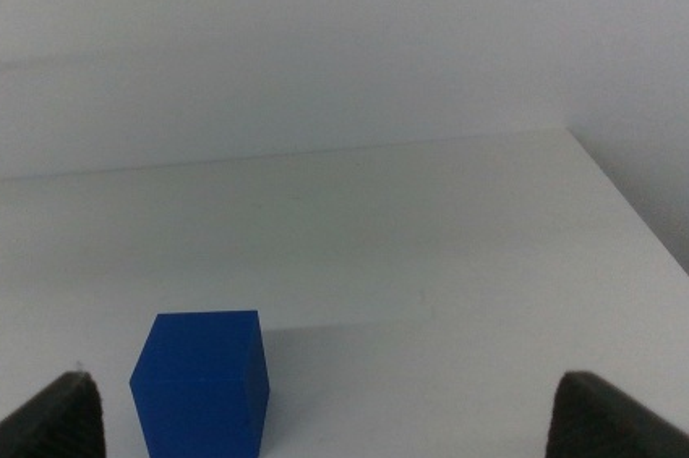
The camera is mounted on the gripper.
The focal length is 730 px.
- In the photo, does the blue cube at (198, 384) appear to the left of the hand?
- Yes
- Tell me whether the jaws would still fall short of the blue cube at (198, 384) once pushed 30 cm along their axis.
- No
